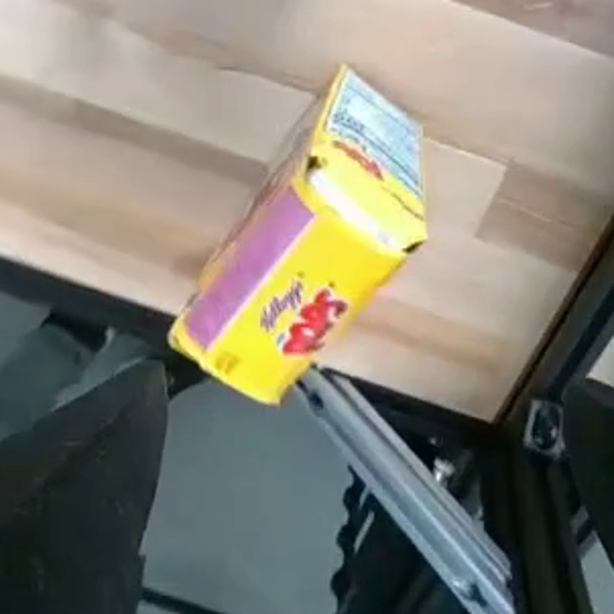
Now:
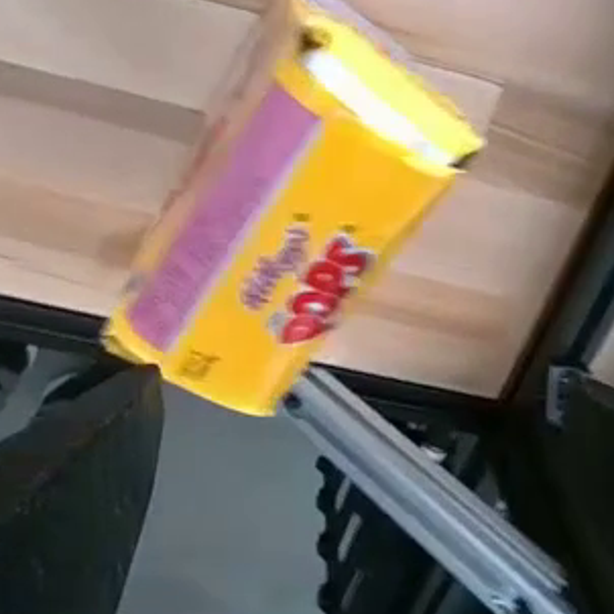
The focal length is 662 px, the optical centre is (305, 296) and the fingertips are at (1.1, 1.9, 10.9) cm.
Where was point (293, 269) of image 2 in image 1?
[293, 306]
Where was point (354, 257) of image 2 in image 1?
[333, 303]
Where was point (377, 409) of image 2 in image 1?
[384, 416]
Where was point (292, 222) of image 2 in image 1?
[293, 276]
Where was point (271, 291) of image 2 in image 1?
[278, 319]
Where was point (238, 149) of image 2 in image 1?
[264, 224]
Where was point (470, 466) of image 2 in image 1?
[464, 477]
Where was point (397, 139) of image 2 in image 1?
[366, 232]
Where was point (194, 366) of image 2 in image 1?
[225, 364]
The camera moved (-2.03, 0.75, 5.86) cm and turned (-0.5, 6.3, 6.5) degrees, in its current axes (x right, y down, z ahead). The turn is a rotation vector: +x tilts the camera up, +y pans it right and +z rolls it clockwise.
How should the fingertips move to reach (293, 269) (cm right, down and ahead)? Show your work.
In image 1: (293, 306)
Lens distortion: small
With the camera's turn undone = (293, 306) rotated by (0.5, -6.3, -6.5) degrees = (221, 306)
Parallax in x = 221 - 293 = -72 px
Pixels from centre = 221 - 305 = -84 px
Depth = (focal length * move right - pixels from centre * move ahead) / parallax = (662 * (-2.03) - (-84) * 5.86) / (-72) = (-1343.86 - (-492.24)) / (-72) = -851.62 / (-72) = 11.8 cm
Right of the camera = (x - centre x) * depth / focal length = (293 - 305) * 11.8 / 662 = -0.2 cm
Down from the camera = (y - centre y) * depth / focal length = (269 - 296) * 11.8 / 662 = -0.5 cm
Offset = (right, down, depth) - fingertips = (-0.2, -0.5, 11.8) - (1.1, 1.9, 10.9) = (-1.3, -2.4, 0.9) cm
Between the fingers? no
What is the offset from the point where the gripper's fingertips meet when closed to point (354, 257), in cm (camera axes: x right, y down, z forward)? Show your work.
In image 1: (333, 303)
Lens distortion: small
With the camera's turn undone = (333, 303) rotated by (0.5, -6.3, -6.5) degrees = (261, 298)
Parallax in x = 261 - 354 = -93 px
Pixels from centre = 261 - 305 = -44 px
Depth = (focal length * move right - pixels from centre * move ahead) / parallax = (662 * (-2.03) - (-44) * 5.86) / (-93) = (-1343.86 - (-257.84)) / (-93) = -1086.02 / (-93) = 11.7 cm
Right of the camera = (x - centre x) * depth / focal length = (354 - 305) * 11.7 / 662 = 0.9 cm
Down from the camera = (y - centre y) * depth / focal length = (257 - 296) * 11.7 / 662 = -0.7 cm
Offset = (right, down, depth) - fingertips = (0.9, -0.7, 11.7) - (1.1, 1.9, 10.9) = (-0.2, -2.6, 0.8) cm
Between the fingers? no
